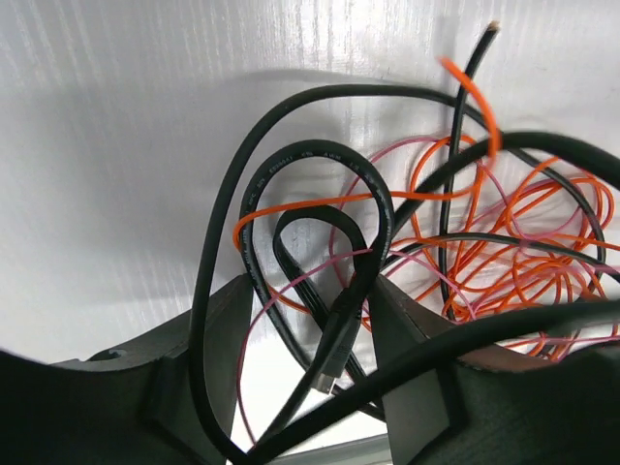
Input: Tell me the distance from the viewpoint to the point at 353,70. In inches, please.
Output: 4.5
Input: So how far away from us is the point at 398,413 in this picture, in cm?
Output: 9.6
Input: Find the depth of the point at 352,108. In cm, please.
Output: 12.0
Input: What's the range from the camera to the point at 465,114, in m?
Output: 0.129
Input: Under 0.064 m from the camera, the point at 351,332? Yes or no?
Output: No
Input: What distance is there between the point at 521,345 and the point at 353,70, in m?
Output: 0.167
